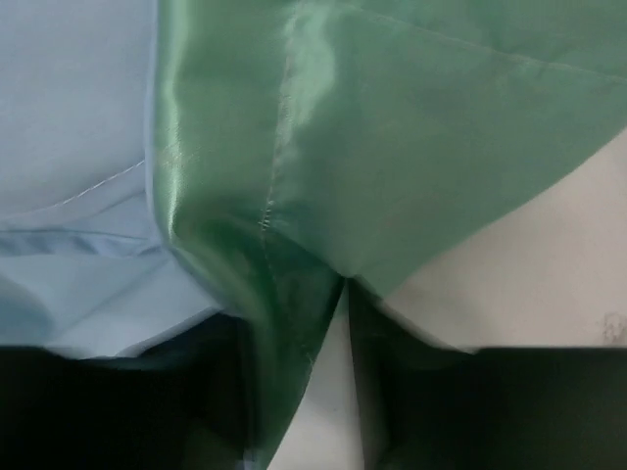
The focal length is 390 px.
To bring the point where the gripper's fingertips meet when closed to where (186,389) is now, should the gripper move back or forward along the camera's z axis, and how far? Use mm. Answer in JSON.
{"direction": "back", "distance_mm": 88}

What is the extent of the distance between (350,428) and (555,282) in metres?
0.12

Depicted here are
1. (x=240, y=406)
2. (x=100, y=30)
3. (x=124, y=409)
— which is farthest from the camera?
(x=100, y=30)

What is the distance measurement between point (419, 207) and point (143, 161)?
0.12m

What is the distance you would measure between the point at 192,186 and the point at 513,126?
13.1cm

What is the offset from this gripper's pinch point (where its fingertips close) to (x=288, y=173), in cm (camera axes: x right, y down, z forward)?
(-0.8, -4.4, 1.1)

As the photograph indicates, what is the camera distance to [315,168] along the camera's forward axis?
0.16m

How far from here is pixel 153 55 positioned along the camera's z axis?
0.475 feet

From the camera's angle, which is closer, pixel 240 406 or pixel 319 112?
pixel 240 406

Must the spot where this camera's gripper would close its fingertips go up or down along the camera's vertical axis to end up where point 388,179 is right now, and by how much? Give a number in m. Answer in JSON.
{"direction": "up", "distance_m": 0.041}

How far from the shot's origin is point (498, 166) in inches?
6.13

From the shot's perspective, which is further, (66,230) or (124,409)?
(66,230)

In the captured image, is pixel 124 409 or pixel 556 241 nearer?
pixel 124 409

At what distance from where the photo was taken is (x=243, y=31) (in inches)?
5.61

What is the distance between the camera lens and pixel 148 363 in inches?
2.40

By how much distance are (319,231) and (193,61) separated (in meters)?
0.08

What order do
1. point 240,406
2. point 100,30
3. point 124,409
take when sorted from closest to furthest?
point 124,409
point 240,406
point 100,30

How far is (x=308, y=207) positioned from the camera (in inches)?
6.49

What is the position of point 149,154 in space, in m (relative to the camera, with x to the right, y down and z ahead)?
(-0.071, -0.032, 0.157)

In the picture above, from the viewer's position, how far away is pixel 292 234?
0.552 ft

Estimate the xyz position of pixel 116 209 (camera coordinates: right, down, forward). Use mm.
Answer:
(-89, -10, 166)

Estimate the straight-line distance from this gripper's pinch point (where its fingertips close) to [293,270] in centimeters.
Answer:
1.5

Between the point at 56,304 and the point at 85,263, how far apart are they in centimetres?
2.8

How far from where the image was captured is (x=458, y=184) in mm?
160

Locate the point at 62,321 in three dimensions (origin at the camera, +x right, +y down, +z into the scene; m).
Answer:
(-0.127, 0.043, 0.186)

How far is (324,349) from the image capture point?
182 mm

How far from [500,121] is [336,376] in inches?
5.23
